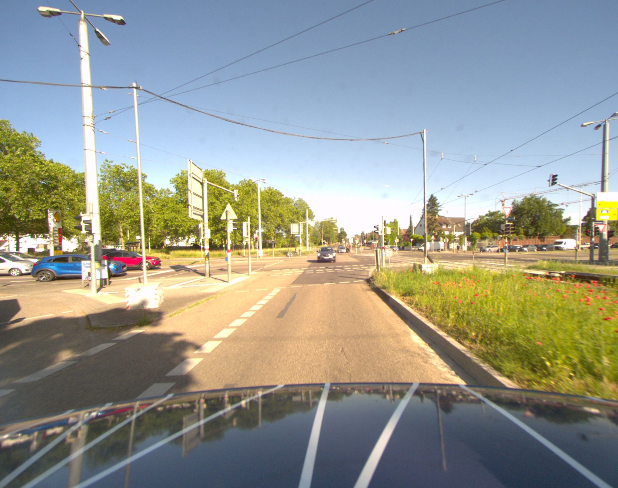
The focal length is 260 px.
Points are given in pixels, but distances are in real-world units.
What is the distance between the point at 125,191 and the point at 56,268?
2946 centimetres

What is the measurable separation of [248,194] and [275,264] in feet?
115

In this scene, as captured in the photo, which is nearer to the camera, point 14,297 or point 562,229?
point 14,297

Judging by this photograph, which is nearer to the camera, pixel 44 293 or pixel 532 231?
pixel 44 293

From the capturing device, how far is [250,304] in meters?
8.24

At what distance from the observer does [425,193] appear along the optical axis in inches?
407

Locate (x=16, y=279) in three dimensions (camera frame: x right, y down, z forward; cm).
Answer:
(-1806, 224, 1765)

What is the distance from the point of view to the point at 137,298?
7.21 meters

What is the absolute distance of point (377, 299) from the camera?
805 centimetres

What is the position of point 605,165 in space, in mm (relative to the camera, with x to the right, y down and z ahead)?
(26712, -7066, 21760)

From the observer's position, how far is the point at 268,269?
20253 millimetres

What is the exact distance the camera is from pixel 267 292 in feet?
33.7

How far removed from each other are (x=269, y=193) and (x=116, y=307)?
5840 cm

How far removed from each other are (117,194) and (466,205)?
2512 inches

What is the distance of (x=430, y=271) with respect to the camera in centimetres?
995

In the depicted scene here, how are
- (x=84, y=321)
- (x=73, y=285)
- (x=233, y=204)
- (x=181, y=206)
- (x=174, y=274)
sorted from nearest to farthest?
(x=84, y=321) → (x=73, y=285) → (x=174, y=274) → (x=233, y=204) → (x=181, y=206)

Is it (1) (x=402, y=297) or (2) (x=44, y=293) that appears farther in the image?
(2) (x=44, y=293)

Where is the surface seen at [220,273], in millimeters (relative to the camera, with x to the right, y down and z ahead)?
(-6044, 2082, 18671)

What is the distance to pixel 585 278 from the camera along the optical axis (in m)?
10.6

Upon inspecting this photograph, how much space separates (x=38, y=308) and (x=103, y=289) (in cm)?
389

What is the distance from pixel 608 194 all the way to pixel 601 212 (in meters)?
1.68

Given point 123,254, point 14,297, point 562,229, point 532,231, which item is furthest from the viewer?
point 562,229

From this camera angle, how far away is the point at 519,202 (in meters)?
66.7
